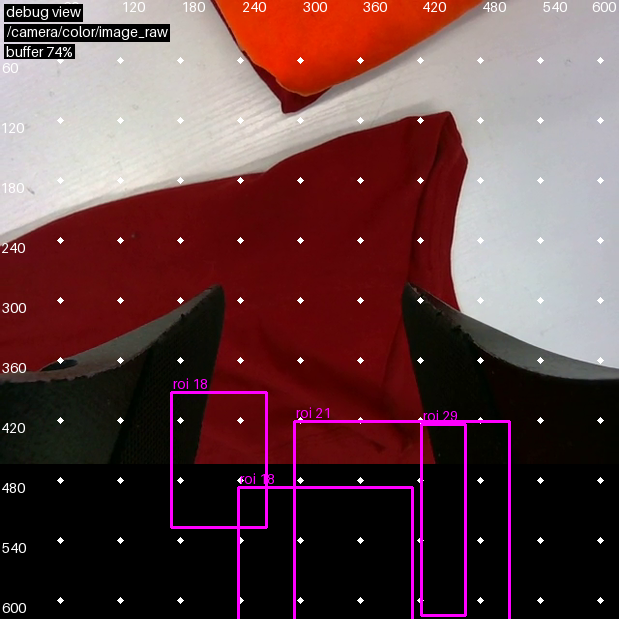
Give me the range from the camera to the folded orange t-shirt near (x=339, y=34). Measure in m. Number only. 0.176
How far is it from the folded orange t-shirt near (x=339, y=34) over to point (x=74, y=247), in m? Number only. 0.210
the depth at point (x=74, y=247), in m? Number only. 0.247
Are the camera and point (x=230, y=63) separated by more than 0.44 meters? No
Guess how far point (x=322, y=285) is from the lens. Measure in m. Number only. 0.267
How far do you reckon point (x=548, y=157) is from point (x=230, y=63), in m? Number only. 0.221
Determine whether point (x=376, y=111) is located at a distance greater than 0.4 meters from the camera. No
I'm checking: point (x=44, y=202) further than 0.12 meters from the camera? Yes
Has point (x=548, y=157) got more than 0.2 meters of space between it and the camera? Yes
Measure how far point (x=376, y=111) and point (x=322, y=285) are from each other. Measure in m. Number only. 0.122
